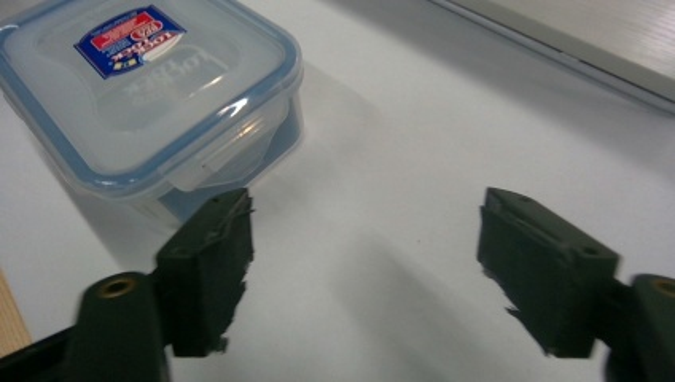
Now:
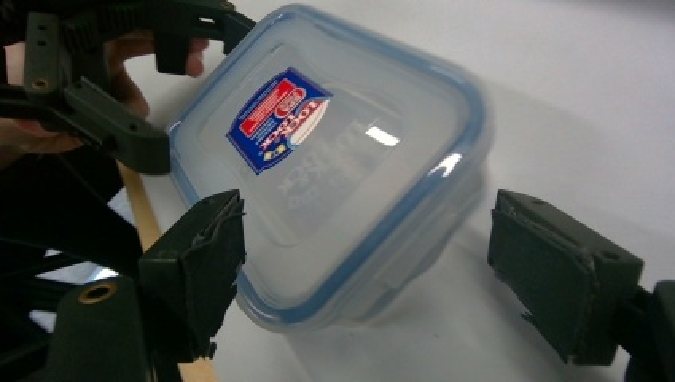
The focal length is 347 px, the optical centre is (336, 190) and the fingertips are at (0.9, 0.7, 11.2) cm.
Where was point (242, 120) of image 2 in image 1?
[94, 36]
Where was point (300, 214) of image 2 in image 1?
[141, 109]
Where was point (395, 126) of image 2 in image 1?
[232, 59]
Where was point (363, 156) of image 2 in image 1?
[204, 75]
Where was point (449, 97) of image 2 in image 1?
[274, 48]
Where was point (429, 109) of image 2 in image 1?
[258, 52]
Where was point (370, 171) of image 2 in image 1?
[207, 84]
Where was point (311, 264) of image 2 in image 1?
[145, 143]
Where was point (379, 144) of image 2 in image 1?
[218, 68]
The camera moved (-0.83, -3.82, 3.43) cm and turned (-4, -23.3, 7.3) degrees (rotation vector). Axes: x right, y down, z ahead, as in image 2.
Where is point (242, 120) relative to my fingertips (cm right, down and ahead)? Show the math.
Same point in image 1: (94, 36)
Lens distortion: small
With the camera's turn undone = (94, 36) rotated by (4, 23.3, -7.3) degrees = (246, 55)
Disparity in y = 55 - 120 = -65 px
Pixels from centre = 55 - 190 = -135 px
Depth = (focal length * move down - pixels from centre * move ahead) / disparity = (347 * (-3.82) - (-135) * 3.43) / (-65) = (-1325.54 - (-463.05)) / (-65) = -862.49 / (-65) = 13.3 cm
Right of the camera = (x - centre x) * depth / focal length = (242 - 336) * 13.3 / 347 = -3.6 cm
Down from the camera = (y - centre y) * depth / focal length = (120 - 190) * 13.3 / 347 = -2.7 cm
From the fingertips = (right, down, depth) - fingertips = (-3.6, -2.7, 13.3) - (0.9, 0.7, 11.2) = (-4.5, -3.4, 2.1) cm
Between the fingers? no
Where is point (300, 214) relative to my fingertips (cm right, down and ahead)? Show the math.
Same point in image 1: (141, 109)
Lens distortion: small
With the camera's turn undone = (141, 109) rotated by (4, 23.3, -7.3) degrees = (289, 109)
Disparity in y = 109 - 214 = -105 px
Pixels from centre = 109 - 190 = -81 px
Depth = (focal length * move down - pixels from centre * move ahead) / disparity = (347 * (-3.82) - (-81) * 3.43) / (-105) = (-1325.54 - (-277.83)) / (-105) = -1047.71 / (-105) = 10.0 cm
Right of the camera = (x - centre x) * depth / focal length = (300 - 336) * 10.0 / 347 = -1.0 cm
Down from the camera = (y - centre y) * depth / focal length = (214 - 190) * 10.0 / 347 = 0.7 cm
From the fingertips = (right, down, depth) - fingertips = (-1.0, 0.7, 10.0) - (0.9, 0.7, 11.2) = (-1.9, 0.0, -1.2) cm
Between the fingers? yes
